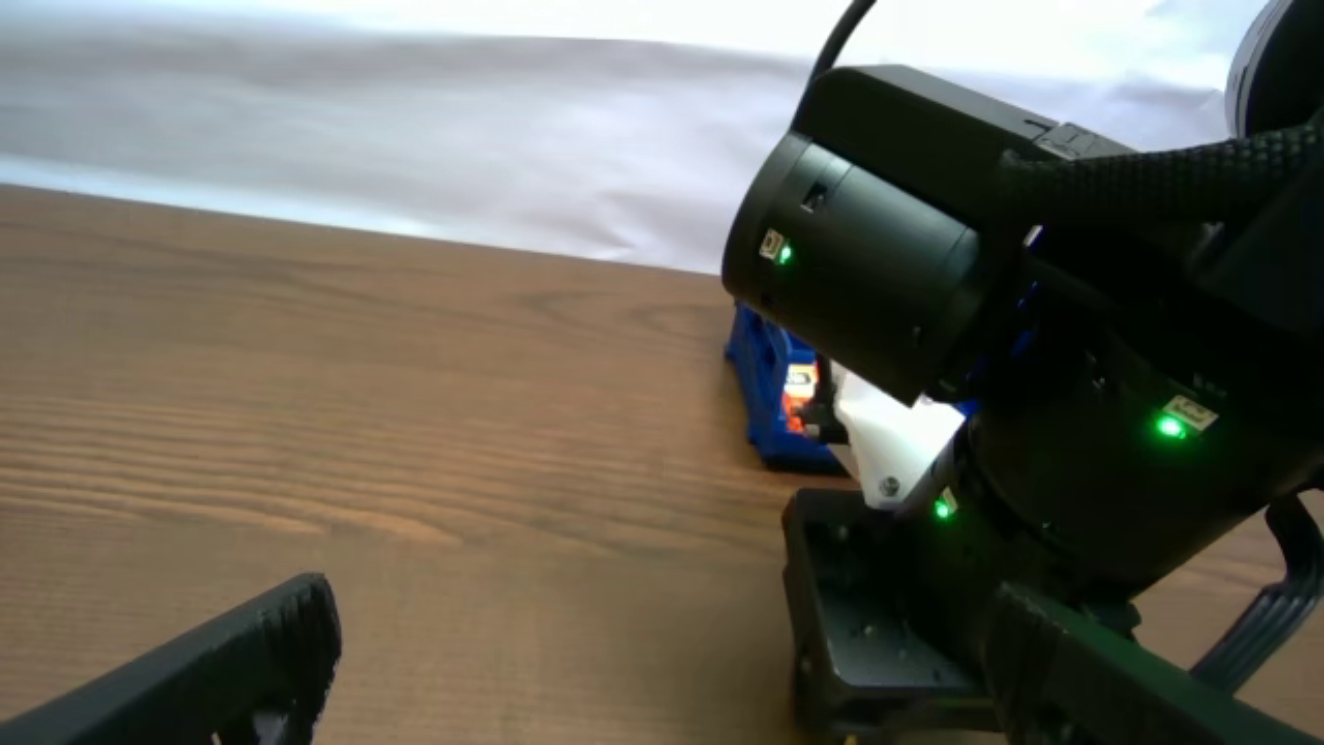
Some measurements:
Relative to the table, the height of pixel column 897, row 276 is 19.7 cm.
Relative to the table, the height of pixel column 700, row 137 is 12.5 cm.
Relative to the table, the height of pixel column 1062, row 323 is 19.4 cm.
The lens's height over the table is 24.7 cm.
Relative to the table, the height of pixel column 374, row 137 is 8.6 cm.
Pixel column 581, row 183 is 7.2 cm above the table.
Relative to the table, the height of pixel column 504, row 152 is 8.9 cm.
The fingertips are 16.6 cm off the table.
